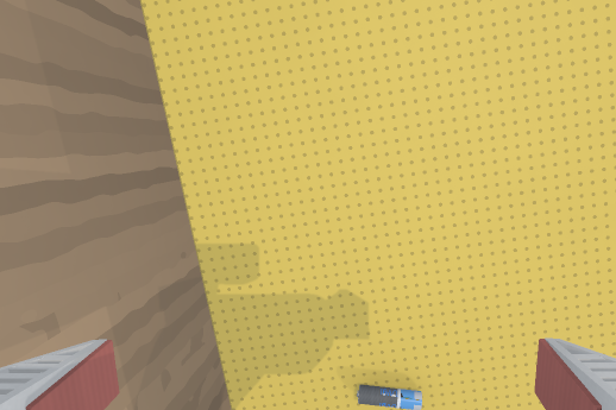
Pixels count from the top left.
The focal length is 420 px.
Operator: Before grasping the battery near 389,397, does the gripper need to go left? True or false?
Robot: false
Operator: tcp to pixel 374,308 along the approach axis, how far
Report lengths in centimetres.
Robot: 21.1
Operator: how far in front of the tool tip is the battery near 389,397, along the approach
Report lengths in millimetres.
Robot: 195
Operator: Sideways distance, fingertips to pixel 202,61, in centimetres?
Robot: left 10.7
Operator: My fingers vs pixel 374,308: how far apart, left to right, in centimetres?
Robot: right 1.7
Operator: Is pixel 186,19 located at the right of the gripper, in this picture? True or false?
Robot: false
